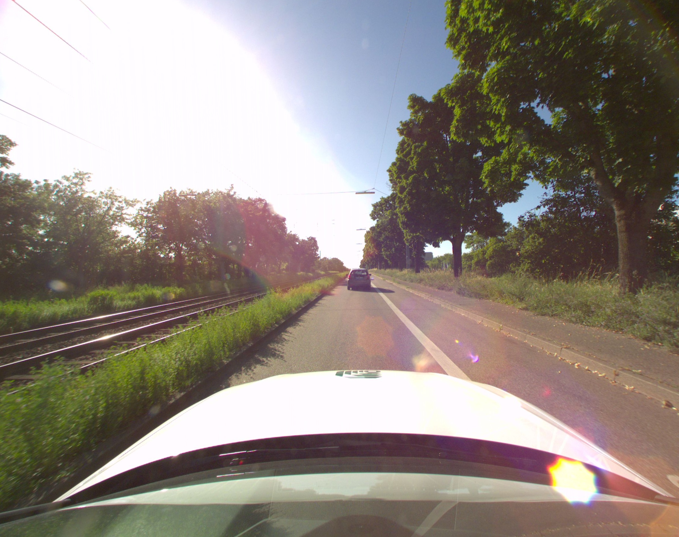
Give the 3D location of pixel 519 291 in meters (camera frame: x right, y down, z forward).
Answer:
(6.22, 0.79, 9.13)

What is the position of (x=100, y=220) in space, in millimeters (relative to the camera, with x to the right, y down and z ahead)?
(-19393, -3877, 23561)

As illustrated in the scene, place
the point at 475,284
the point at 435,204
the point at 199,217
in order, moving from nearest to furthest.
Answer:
the point at 475,284, the point at 435,204, the point at 199,217

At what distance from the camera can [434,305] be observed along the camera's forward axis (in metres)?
11.2

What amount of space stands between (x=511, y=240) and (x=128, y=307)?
59231 mm

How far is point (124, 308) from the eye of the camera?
12.1m

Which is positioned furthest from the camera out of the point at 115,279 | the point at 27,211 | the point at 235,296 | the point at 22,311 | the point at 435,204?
the point at 115,279

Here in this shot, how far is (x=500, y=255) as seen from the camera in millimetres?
53300

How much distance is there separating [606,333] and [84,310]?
51.2 feet

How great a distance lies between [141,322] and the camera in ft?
29.8

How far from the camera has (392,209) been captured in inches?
1564

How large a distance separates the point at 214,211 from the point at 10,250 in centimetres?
1736

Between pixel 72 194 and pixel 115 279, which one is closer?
pixel 72 194

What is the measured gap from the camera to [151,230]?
33.6 m

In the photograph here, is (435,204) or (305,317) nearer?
(305,317)

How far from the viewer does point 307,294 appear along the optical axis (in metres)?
12.7

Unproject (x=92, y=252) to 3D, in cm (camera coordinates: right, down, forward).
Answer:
(-2217, -142, 2617)

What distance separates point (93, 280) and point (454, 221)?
32.4 meters

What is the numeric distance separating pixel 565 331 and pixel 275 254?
52363 millimetres

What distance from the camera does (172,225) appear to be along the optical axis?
3278 cm

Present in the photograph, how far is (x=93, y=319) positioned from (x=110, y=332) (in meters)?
3.17

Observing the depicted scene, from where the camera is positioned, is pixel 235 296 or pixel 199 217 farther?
pixel 199 217

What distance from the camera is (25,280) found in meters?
21.4
